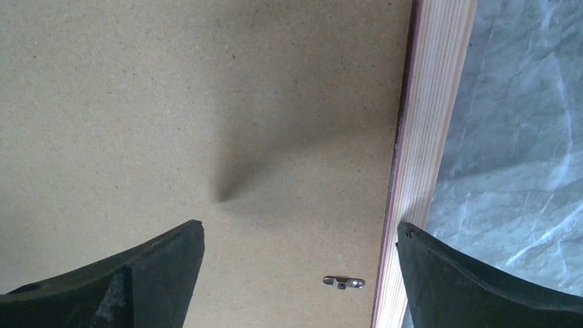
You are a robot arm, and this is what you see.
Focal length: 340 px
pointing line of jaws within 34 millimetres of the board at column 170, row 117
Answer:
No
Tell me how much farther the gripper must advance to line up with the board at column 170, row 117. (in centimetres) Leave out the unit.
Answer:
3.0
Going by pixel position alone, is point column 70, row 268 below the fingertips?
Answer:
Yes
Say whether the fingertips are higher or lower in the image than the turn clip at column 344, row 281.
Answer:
Higher
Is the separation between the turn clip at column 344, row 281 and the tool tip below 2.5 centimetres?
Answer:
No
